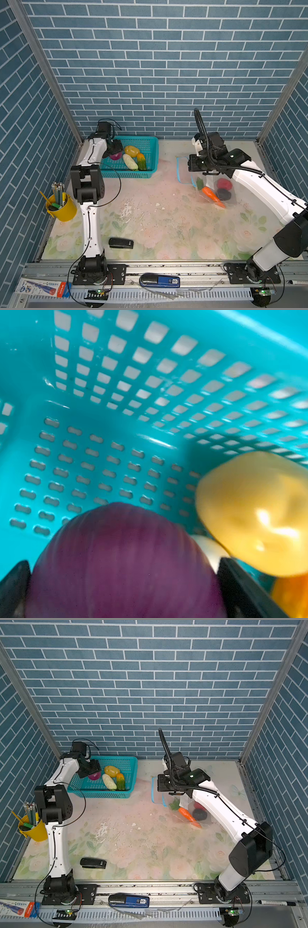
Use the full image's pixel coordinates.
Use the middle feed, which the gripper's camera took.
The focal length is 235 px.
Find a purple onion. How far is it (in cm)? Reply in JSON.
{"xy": [124, 563], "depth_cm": 6.8}
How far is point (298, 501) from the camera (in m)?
0.11
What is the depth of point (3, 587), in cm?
7.7
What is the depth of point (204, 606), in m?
0.07
